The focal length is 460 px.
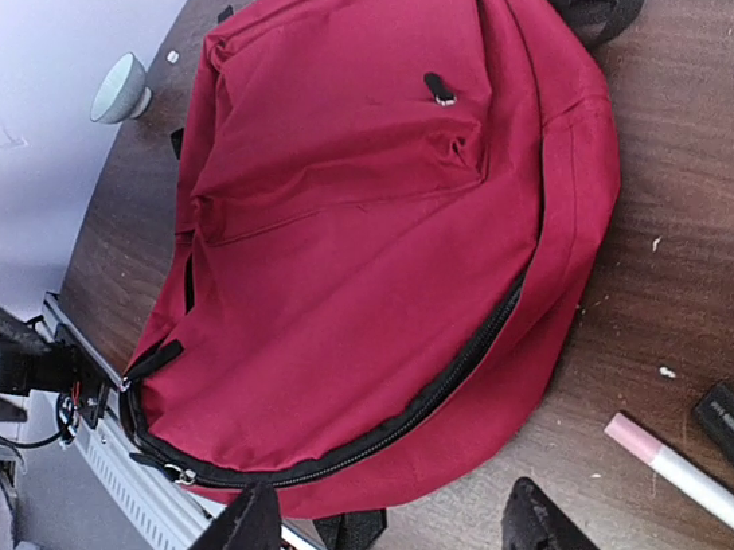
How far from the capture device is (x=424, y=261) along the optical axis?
216 mm

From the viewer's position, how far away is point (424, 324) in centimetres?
20.2

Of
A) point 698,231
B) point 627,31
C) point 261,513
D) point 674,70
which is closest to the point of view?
point 261,513

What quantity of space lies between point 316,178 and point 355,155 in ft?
0.103

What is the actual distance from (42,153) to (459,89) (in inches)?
25.74

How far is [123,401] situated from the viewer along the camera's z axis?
0.269 m

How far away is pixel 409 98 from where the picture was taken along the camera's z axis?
273 millimetres

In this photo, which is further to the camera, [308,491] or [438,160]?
[438,160]

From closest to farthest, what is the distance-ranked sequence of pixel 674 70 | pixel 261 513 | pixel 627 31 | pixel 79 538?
pixel 261 513 < pixel 674 70 < pixel 627 31 < pixel 79 538

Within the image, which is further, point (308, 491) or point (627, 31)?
point (627, 31)

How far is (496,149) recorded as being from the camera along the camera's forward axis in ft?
0.758

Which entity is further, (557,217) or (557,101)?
(557,101)

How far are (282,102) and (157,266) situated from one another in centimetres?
23.9

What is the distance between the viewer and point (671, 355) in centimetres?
19.4

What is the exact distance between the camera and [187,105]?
507 mm

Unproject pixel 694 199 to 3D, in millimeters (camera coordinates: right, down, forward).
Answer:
(179, -40, 202)

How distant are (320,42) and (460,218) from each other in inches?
8.18

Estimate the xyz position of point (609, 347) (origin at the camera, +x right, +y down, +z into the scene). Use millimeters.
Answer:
(126, 39, 213)

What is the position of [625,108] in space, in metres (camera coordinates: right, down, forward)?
(0.157, -0.100, 0.233)

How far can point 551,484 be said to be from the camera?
211 mm

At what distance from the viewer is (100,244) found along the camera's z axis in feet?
1.792

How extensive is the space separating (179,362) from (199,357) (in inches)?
0.63

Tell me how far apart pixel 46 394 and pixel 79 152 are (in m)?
0.383
